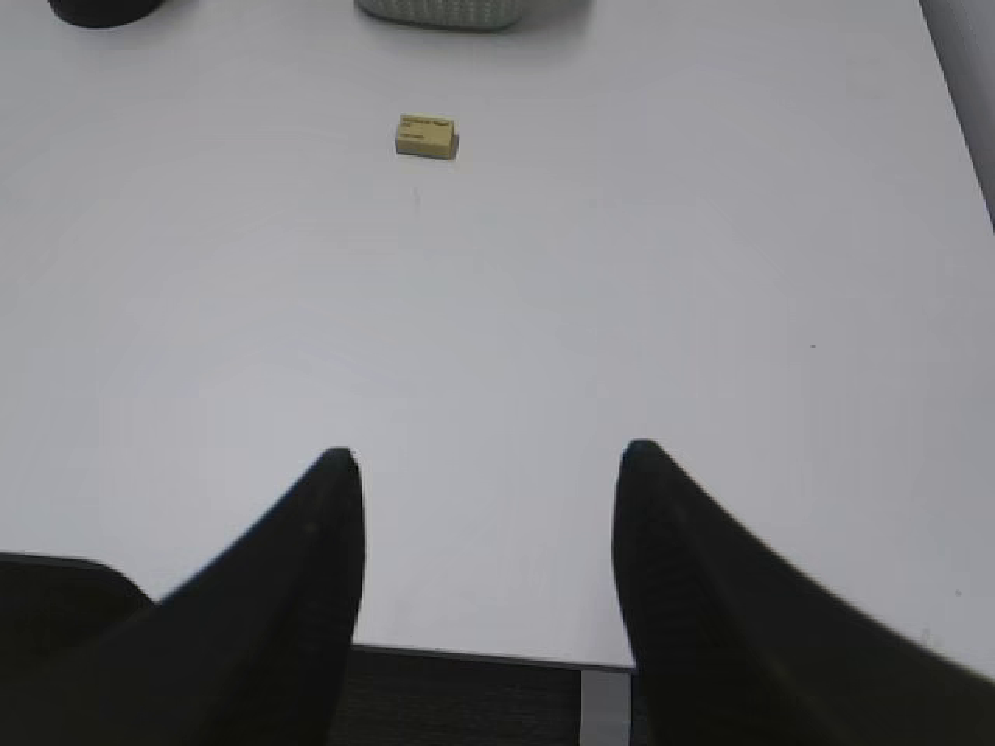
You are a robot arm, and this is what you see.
Which way must you shift to be aligned with the eraser at (423, 135): left or right?
Answer: Left.
Advance the TCP 10 cm along its approach direction: would it remain short of the eraser at (423, 135)?
Answer: Yep.
